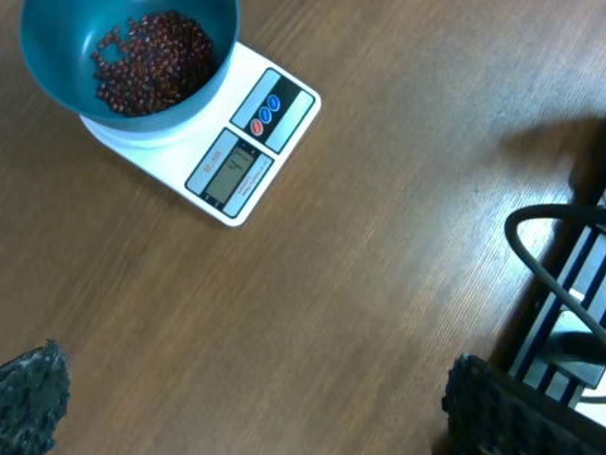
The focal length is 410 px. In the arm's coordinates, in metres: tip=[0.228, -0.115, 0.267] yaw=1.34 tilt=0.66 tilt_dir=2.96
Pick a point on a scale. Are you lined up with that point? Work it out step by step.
Scale: at (217, 157)
Spot straight below the gripper: (274, 327)
Gap right in the picture ≈ -0.052 m
Gap up in the picture ≈ 0.152 m
Picture right, in the arm's axes = (cos(yaw), sin(yaw)) = (cos(1.34), sin(1.34)) = (0.229, 0.973)
Picture up, in the arm's axes = (-sin(yaw), cos(yaw)) = (-0.973, 0.229)
Move = gap right · picture right + gap up · picture up = -0.052 · (0.229, 0.973) + 0.152 · (-0.973, 0.229) = (-0.160, -0.016) m
Goal = tip + move = (0.228, -0.115) + (-0.160, -0.016) = (0.068, -0.131) m
Distance to move = √((-0.160)² + (-0.016)²) = 0.161 m
Lined up (within 0.02 m)? 0.161 ≥ 0.02, so no
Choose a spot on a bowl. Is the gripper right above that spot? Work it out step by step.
Bowl: at (63, 25)
Spot straight below the gripper: (274, 327)
Gap right in the picture ≈ -0.180 m
Gap up in the picture ≈ 0.249 m
Picture right, in the arm's axes = (cos(yaw), sin(yaw)) = (cos(1.34), sin(1.34)) = (0.229, 0.973)
Picture up, in the arm's axes = (-sin(yaw), cos(yaw)) = (-0.973, 0.229)
Move = gap right · picture right + gap up · picture up = -0.180 · (0.229, 0.973) + 0.249 · (-0.973, 0.229) = (-0.283, -0.118) m
Goal = tip + move = (0.228, -0.115) + (-0.283, -0.118) = (-0.055, -0.233) m
Distance to move = √((-0.283)² + (-0.118)²) = 0.307 m
Lined up (within 0.02 m)? 0.307 ≥ 0.02, so no
